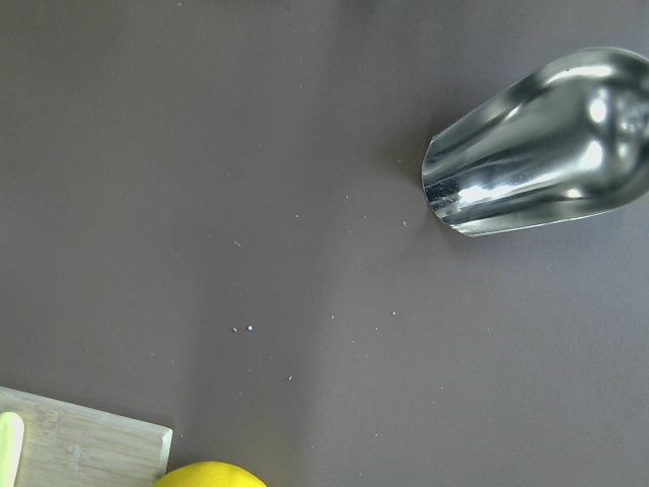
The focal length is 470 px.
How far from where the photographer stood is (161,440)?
0.341 metres

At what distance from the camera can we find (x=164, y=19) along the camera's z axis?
336 mm

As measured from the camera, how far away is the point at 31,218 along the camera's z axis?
347 mm

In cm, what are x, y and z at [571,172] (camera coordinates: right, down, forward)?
(15.6, -4.4, 29.7)

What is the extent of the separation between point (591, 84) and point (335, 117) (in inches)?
6.39

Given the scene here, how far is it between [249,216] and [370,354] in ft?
0.429

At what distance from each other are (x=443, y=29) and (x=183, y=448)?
352mm

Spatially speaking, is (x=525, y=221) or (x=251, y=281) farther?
(x=251, y=281)

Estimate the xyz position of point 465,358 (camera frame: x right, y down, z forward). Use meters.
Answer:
(0.098, 0.082, 0.328)

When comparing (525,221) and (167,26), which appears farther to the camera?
(167,26)

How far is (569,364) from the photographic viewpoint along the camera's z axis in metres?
0.323

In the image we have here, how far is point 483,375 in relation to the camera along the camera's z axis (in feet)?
1.075

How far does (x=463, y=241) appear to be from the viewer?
1.069 ft

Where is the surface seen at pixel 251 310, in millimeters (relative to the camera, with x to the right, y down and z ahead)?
(-53, 50, 338)

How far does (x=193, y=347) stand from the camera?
0.342 m

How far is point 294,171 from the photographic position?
1.091ft

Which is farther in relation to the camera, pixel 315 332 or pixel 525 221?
pixel 315 332

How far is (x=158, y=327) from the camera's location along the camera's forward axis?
0.343m

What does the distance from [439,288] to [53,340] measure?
0.287 m

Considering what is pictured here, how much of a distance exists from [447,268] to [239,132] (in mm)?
175

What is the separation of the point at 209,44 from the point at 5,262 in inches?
8.74
